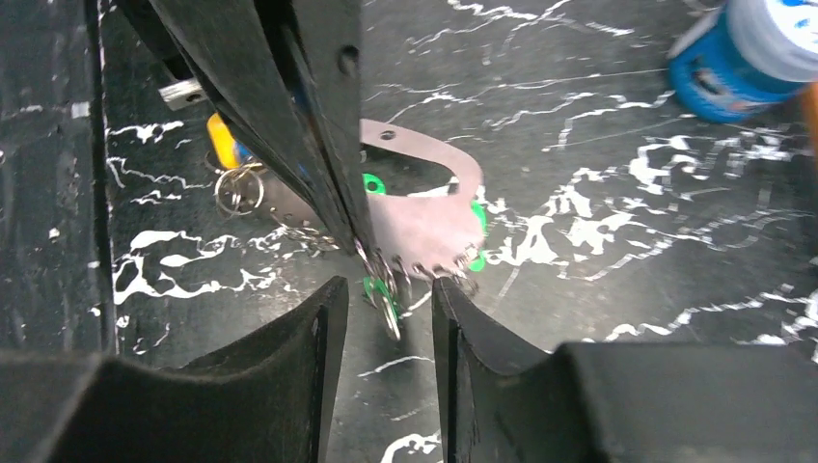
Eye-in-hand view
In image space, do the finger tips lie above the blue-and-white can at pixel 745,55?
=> no
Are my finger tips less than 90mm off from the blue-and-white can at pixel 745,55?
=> no
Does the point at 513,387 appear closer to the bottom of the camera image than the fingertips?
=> yes
